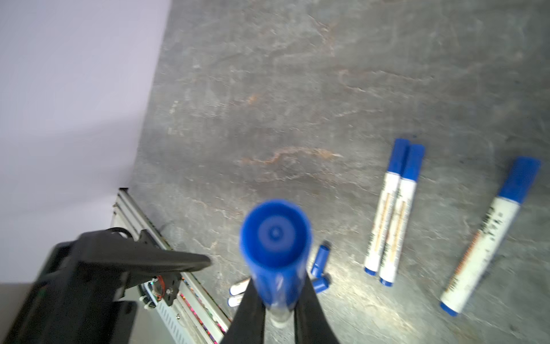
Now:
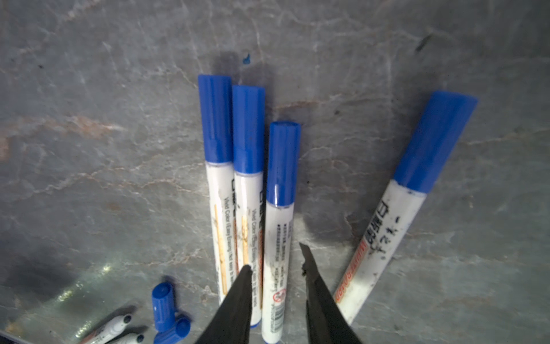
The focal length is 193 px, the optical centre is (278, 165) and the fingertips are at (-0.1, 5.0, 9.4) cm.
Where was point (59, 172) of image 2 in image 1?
[295, 171]
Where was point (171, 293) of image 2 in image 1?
[328, 252]
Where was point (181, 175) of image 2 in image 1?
[363, 181]
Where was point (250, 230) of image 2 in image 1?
[405, 210]
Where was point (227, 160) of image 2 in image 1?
[399, 173]
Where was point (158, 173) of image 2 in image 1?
[350, 178]
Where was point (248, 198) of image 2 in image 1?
[409, 192]
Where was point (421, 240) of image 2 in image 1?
[524, 244]
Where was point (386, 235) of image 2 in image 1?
[494, 224]
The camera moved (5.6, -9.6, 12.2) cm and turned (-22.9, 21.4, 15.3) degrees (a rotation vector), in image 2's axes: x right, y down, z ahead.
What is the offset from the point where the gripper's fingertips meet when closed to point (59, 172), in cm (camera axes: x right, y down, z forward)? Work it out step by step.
Match in image 1: (295, 171)
Lens distortion: small
Without the rotation = (295, 171) rotated by (22.9, -21.4, -15.3) degrees = (209, 94)
Parallax in x = 209 - 59 = 150 px
Pixels from centre = 209 - 278 = -69 px
Depth = (focal length * move right - pixels from centre * move ahead) / parallax = (193 * 5.6 - (-69) * 12.2) / 150 = (1080.8 - (-841.8)) / 150 = 1922.6 / 150 = 12.8 cm
Right of the camera = (x - centre x) * depth / focal length = (59 - 278) * 12.8 / 193 = -14.5 cm
Down from the camera = (y - centre y) * depth / focal length = (172 - 165) * 12.8 / 193 = 0.5 cm
Offset = (right, down, depth) - fingertips = (-14.5, 0.5, 12.8) - (-0.1, 5.0, 9.4) = (-14.4, -4.5, 3.4) cm
Between the fingers? no
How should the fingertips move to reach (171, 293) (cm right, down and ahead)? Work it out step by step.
Match in image 1: (328, 252)
Lens distortion: small
Without the rotation = (328, 252) rotated by (22.9, -21.4, -15.3) degrees = (263, 163)
Parallax in y = 163 - 293 = -130 px
Pixels from centre = 163 - 165 = -2 px
Depth = (focal length * move down - pixels from centre * move ahead) / parallax = (193 * (-9.6) - (-2) * 12.2) / (-130) = (-1852.8 - (-24.4)) / (-130) = -1828.4 / (-130) = 14.1 cm
Right of the camera ~ -7.8 cm
Down from the camera ~ 8.8 cm
Offset = (right, down, depth) - fingertips = (-7.8, 8.8, 14.1) - (-0.1, 5.0, 9.4) = (-7.7, 3.8, 4.7) cm
Between the fingers? no
